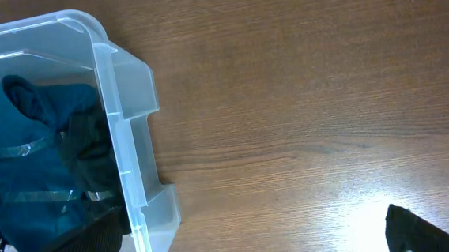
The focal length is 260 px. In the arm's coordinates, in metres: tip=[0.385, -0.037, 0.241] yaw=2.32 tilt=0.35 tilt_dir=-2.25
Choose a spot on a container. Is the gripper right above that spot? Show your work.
Container: pixel (53, 48)
Going straight down, the gripper lands at: (253, 141)
Error right in the picture ≈ -0.203 m
Error up in the picture ≈ 0.104 m
Picture right, in the arm's axes = (cos(yaw), sin(yaw)) = (cos(2.32), sin(2.32)) = (-0.681, 0.732)
Picture up, in the arm's axes = (-sin(yaw), cos(yaw)) = (-0.732, -0.681)
Move = error right × picture right + error up × picture up = -0.203 × (-0.681, 0.732) + 0.104 × (-0.732, -0.681) = (0.062, -0.219) m
Target = tip + move = (0.385, -0.037) + (0.062, -0.219) = (0.447, -0.256) m
Distance to move = √(0.062² + (-0.219)²) = 0.228 m
Lined up (within 0.02 m)? 0.228 ≥ 0.02, so no
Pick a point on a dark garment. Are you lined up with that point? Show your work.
Dark garment: pixel (84, 147)
Going straight down, the gripper lands at: (253, 141)
Error right in the picture ≈ -0.190 m
Error up in the picture ≈ -0.001 m
Picture right, in the arm's axes = (cos(yaw), sin(yaw)) = (cos(2.32), sin(2.32)) = (-0.681, 0.732)
Picture up, in the arm's axes = (-sin(yaw), cos(yaw)) = (-0.732, -0.681)
Move = error right × picture right + error up × picture up = -0.190 × (-0.681, 0.732) + (-0.001) × (-0.732, -0.681) = (0.130, -0.138) m
Target = tip + move = (0.385, -0.037) + (0.130, -0.138) = (0.515, -0.175) m
Distance to move = √(0.130² + (-0.138)²) = 0.190 m
Lined up (within 0.02 m)? 0.190 ≥ 0.02, so no
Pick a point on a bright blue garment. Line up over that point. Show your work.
Bright blue garment: pixel (32, 108)
Going straight down, the gripper lands at: (253, 141)
Error right in the picture ≈ -0.236 m
Error up in the picture ≈ 0.043 m
Picture right, in the arm's axes = (cos(yaw), sin(yaw)) = (cos(2.32), sin(2.32)) = (-0.681, 0.732)
Picture up, in the arm's axes = (-sin(yaw), cos(yaw)) = (-0.732, -0.681)
Move = error right × picture right + error up × picture up = -0.236 × (-0.681, 0.732) + 0.043 × (-0.732, -0.681) = (0.129, -0.202) m
Target = tip + move = (0.385, -0.037) + (0.129, -0.202) = (0.514, -0.239) m
Distance to move = √(0.129² + (-0.202)²) = 0.240 m
Lined up to begin with (within 0.02 m)? 0.240 ≥ 0.02, so no
